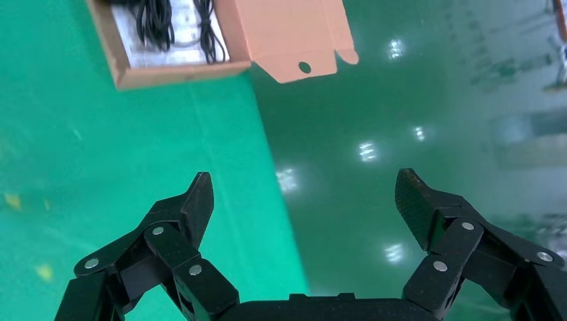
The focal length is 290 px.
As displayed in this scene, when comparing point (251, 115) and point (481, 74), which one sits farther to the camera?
point (481, 74)

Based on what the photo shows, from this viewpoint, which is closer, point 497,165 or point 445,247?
point 445,247

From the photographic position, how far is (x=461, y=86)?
89.2 centimetres

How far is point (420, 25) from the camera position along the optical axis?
2.898ft

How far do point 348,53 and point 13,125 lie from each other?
0.48 m

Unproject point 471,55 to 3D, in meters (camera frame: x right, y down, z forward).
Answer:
(0.592, -0.343, 0.919)

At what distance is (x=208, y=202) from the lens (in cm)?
13.7

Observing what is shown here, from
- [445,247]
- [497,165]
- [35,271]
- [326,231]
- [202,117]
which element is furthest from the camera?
[497,165]

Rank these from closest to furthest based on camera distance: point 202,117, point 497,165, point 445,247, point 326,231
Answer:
point 445,247, point 202,117, point 326,231, point 497,165

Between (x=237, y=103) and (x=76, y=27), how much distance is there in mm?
217

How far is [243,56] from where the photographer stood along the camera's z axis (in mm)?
433

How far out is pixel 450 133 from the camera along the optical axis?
91.8cm

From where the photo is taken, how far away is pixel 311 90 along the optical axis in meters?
0.56

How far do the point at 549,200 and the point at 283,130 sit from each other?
1.01 meters

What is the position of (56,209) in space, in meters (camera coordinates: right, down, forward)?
(-0.242, 0.048, 0.305)

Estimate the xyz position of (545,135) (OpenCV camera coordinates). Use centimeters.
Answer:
(89.0, -9.7, 98.6)

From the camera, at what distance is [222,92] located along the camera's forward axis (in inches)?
17.50

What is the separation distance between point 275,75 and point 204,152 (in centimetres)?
15.5

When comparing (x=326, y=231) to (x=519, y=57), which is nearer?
(x=326, y=231)

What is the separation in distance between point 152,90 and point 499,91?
106.2 cm

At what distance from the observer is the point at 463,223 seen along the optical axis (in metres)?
0.10

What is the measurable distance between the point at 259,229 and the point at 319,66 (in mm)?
281

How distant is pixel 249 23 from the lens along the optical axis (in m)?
0.42
